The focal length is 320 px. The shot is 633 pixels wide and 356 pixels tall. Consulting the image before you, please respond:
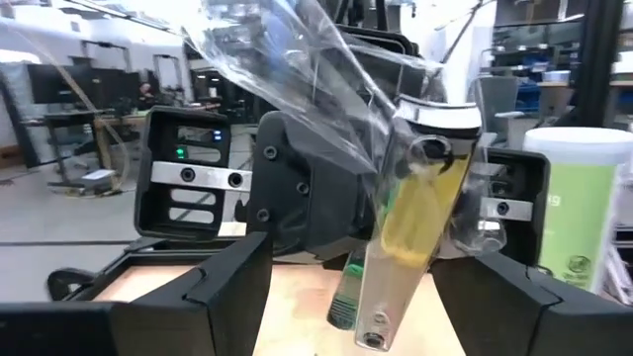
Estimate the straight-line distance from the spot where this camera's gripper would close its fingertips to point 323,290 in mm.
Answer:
373

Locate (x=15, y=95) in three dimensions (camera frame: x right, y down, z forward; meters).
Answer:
(-4.263, -1.204, 4.454)

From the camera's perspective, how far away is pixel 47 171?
4670 millimetres

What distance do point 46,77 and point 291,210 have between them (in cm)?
469.1

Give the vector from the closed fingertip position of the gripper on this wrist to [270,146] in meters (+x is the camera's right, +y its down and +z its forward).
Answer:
(-0.029, -0.033, 0.017)

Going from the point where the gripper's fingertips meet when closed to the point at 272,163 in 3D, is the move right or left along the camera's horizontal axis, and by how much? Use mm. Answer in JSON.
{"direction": "left", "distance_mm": 29}

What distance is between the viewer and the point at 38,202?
143.26 inches

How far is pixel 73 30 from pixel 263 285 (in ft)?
19.752

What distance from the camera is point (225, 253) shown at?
0.264ft

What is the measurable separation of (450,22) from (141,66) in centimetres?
480.1

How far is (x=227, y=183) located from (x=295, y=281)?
370mm

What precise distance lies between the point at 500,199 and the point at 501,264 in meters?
0.093

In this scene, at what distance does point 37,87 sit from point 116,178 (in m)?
1.240

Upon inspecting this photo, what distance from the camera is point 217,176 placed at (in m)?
0.142

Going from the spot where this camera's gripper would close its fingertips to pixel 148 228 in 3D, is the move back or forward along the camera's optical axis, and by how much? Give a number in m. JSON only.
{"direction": "forward", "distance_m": 0.036}

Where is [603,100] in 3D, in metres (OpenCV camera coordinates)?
(0.384, -0.109, 0.427)

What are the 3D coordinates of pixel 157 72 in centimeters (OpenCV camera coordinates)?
(-259.3, -174.5, 511.3)

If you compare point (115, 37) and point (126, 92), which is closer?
point (126, 92)

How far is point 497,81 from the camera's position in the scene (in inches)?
124.71

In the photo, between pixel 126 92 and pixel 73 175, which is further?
pixel 126 92

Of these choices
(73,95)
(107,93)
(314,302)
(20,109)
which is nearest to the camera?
(314,302)

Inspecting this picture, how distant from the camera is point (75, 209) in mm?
3360

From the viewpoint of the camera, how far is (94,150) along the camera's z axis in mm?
4191

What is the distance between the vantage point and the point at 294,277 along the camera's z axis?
1.619 feet

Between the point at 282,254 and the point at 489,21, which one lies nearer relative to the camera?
the point at 282,254

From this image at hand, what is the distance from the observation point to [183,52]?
208.87 inches

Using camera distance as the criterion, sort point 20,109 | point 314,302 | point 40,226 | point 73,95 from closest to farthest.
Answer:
1. point 314,302
2. point 40,226
3. point 73,95
4. point 20,109
